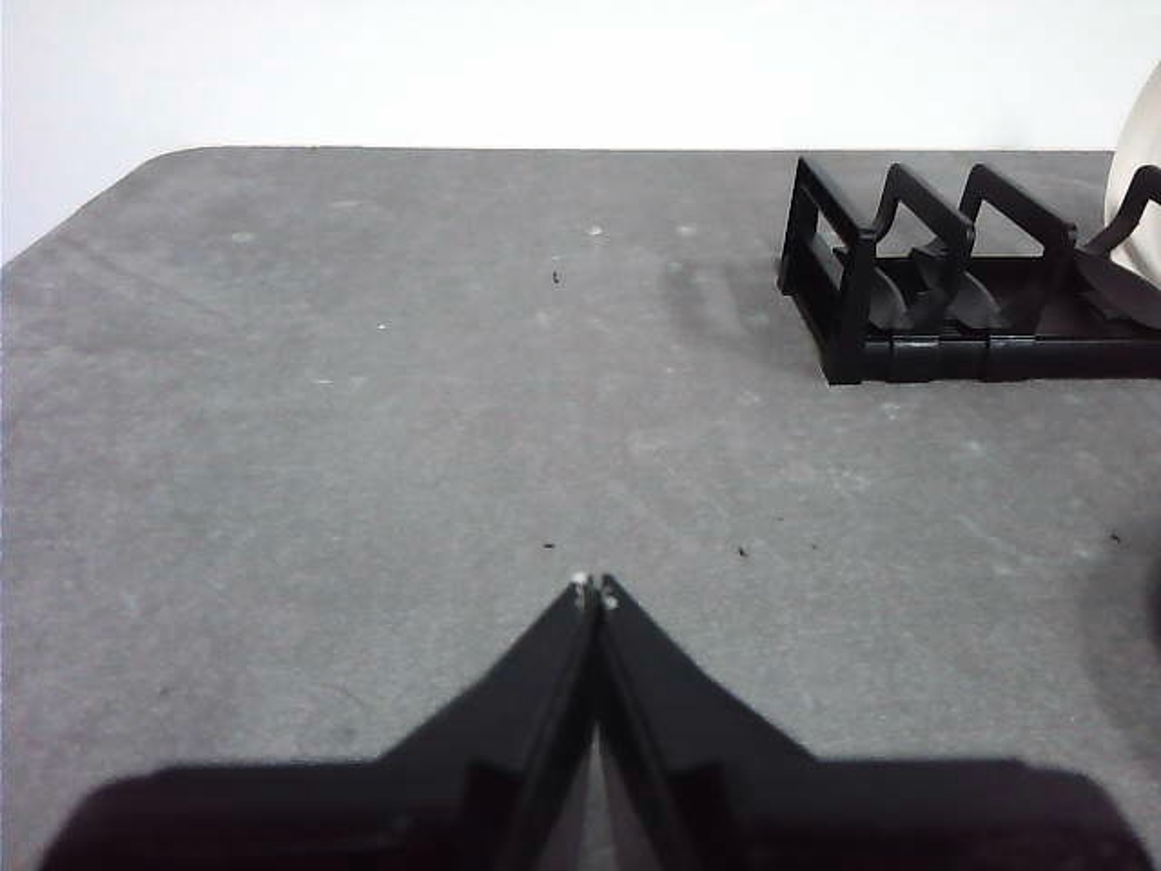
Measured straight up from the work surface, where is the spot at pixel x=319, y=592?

Its height is 0 millimeters.

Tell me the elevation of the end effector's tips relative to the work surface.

The drop is 115 millimeters.

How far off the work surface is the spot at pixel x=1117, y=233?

Its height is 40 millimeters.

